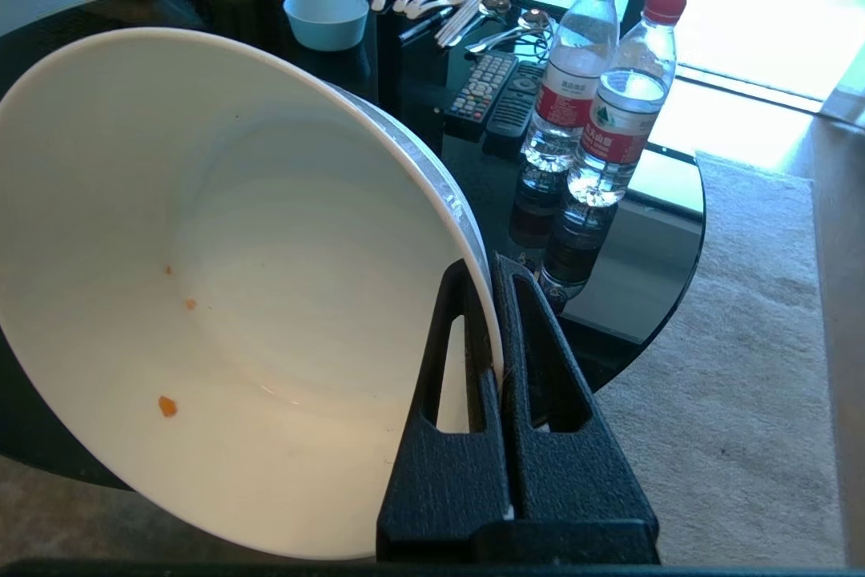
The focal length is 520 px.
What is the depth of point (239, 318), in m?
0.166
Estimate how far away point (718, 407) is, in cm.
92.4
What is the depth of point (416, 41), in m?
0.785
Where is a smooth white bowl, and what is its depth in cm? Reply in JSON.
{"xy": [328, 29], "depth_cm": 71.3}
